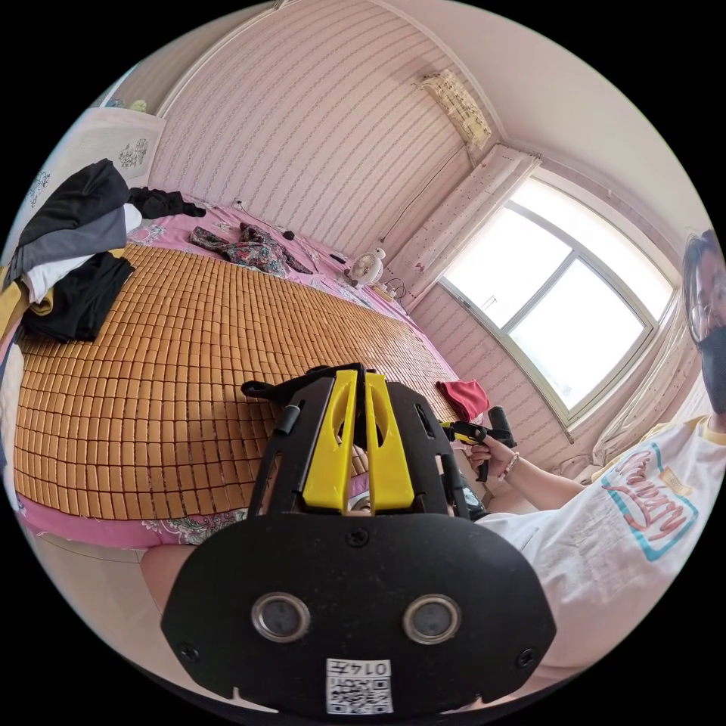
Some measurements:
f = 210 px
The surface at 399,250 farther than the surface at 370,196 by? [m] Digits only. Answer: 0.69
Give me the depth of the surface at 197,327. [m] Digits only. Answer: 0.44
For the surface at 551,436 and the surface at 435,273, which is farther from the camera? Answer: surface at 435,273
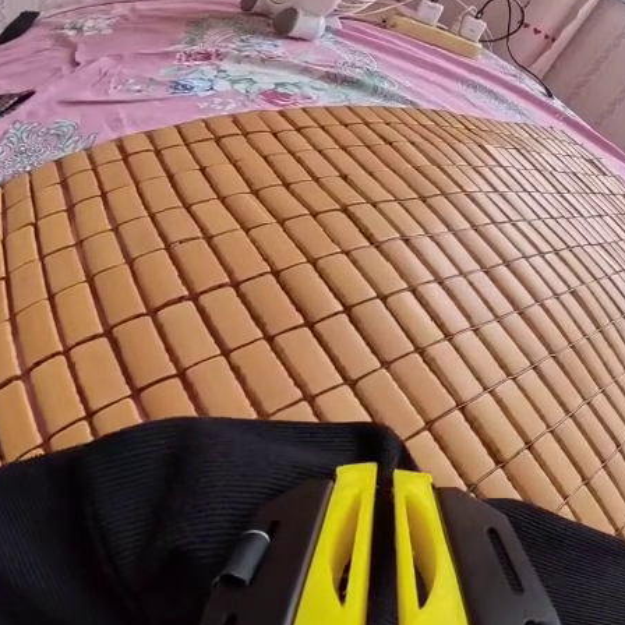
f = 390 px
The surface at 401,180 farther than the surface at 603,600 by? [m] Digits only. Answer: 0.21
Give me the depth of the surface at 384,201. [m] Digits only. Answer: 0.31
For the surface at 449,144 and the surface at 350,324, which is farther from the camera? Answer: surface at 449,144
